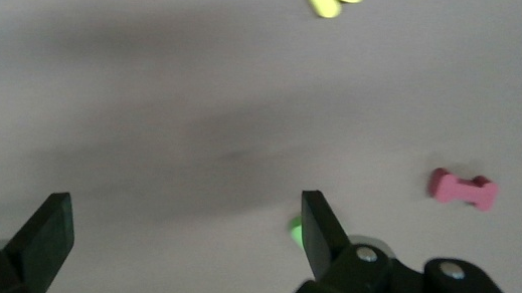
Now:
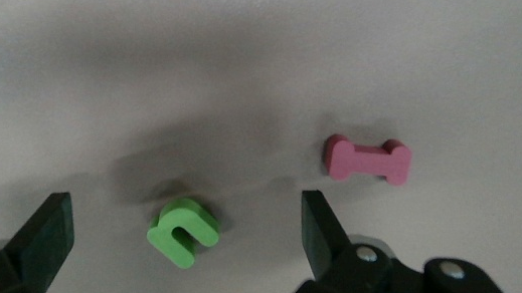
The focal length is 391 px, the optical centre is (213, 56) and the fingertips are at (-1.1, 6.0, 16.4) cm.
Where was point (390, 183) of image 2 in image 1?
[478, 208]
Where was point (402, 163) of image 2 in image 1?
[489, 194]
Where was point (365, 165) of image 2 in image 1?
[461, 193]
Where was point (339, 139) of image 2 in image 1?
[443, 172]
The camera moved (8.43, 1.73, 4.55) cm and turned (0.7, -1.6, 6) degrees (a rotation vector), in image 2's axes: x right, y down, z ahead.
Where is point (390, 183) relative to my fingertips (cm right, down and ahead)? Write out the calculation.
Same point in image 1: (478, 208)
Lens distortion: small
Without the rotation = (478, 208) rotated by (-0.7, 1.6, -6) degrees = (511, 187)
Shift in x = 511 − 390 = 121 px
Pixels from centre = 511 − 213 = 298 px
Depth = (focal length × move right − pixels from centre × move ahead) ÷ shift = (391 × 8.43 − 298 × 4.55) ÷ 121 = (3296.13 − 1355.9) ÷ 121 = 1940.23 ÷ 121 = 16.0 cm
Right of the camera = (x − centre x) × depth ÷ focal length = (390 − 213) × 16.0 ÷ 391 = 7.2 cm
Down from the camera = (y − centre y) × depth ÷ focal length = (183 − 56) × 16.0 ÷ 391 = 5.2 cm
From the fingertips = (right, down, depth) − fingertips = (7.2, 5.2, 16.0) − (-1.1, 6.0, 16.4) = (8.3, -0.8, -0.4) cm
If I closed now, would that point be between the fingertips? no
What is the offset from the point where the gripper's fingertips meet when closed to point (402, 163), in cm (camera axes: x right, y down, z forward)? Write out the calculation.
Same point in image 1: (489, 194)
Lens distortion: small
Without the rotation = (489, 194) rotated by (-0.7, 1.6, -6) degrees = (520, 171)
Shift in x = 520 − 402 = 118 px
Pixels from centre = 520 − 213 = 307 px
Depth = (focal length × move right − pixels from centre × move ahead) ÷ shift = (391 × 8.43 − 307 × 4.55) ÷ 118 = (3296.13 − 1396.85) ÷ 118 = 1899.28 ÷ 118 = 16.1 cm
Right of the camera = (x − centre x) × depth ÷ focal length = (402 − 213) × 16.1 ÷ 391 = 7.8 cm
Down from the camera = (y − centre y) × depth ÷ focal length = (163 − 56) × 16.1 ÷ 391 = 4.4 cm
From the fingertips = (right, down, depth) − fingertips = (7.8, 4.4, 16.1) − (-1.1, 6.0, 16.4) = (8.9, -1.6, -0.3) cm
If I closed now, would that point be between the fingertips? no
